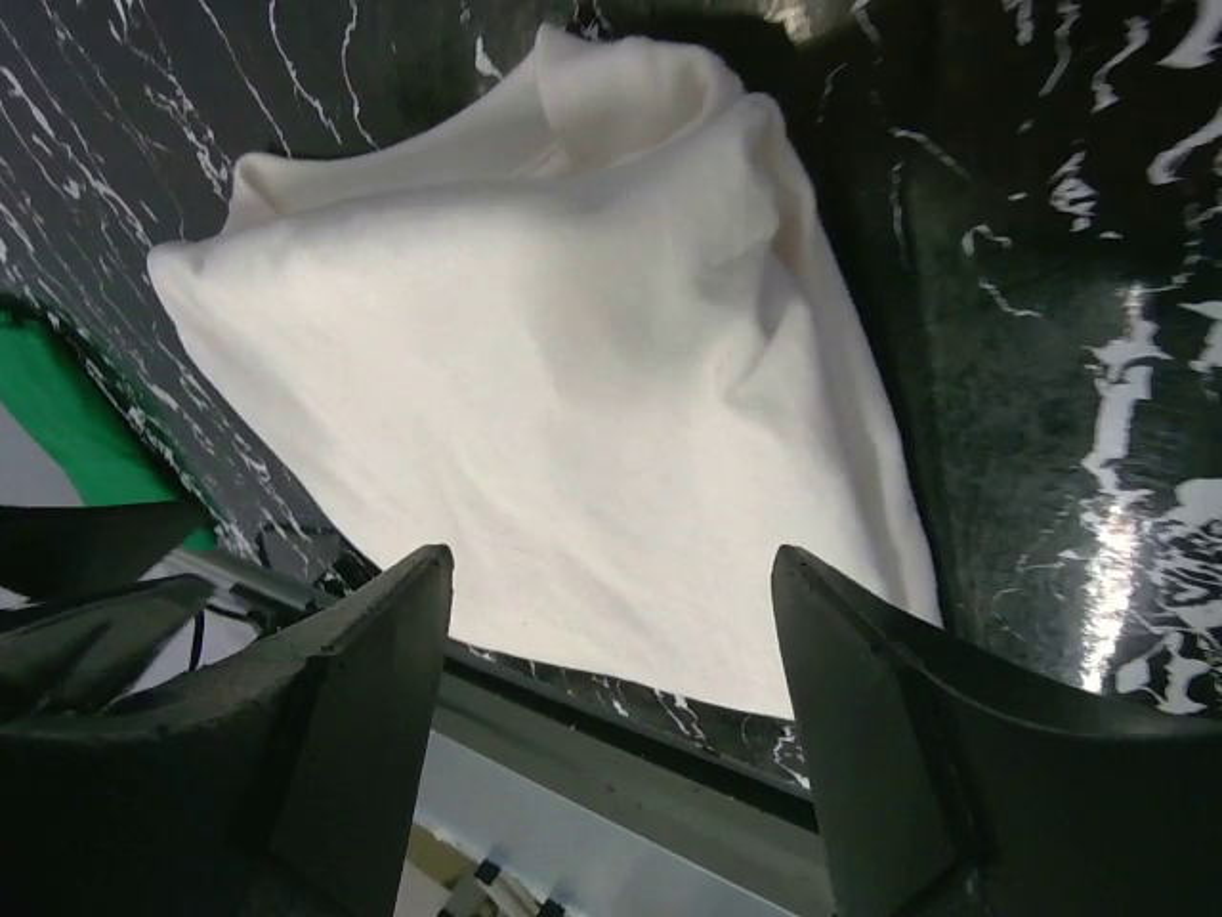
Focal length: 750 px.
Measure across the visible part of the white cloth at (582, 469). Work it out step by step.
Real size ≈ 21.0 cm
Endpoints: (436, 128), (678, 691)
Size in the image = √((678 − 436)² + (691 − 128)²) = 613 px
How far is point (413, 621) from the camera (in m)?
0.12
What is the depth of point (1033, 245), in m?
0.14
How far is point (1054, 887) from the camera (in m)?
0.06
